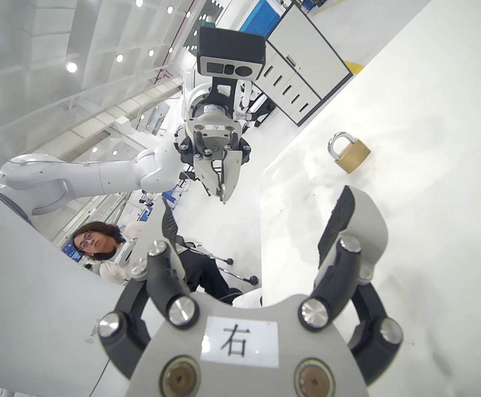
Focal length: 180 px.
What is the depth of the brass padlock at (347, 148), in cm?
23.5
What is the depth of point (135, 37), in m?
3.957
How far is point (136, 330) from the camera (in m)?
0.062
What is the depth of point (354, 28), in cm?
237.2
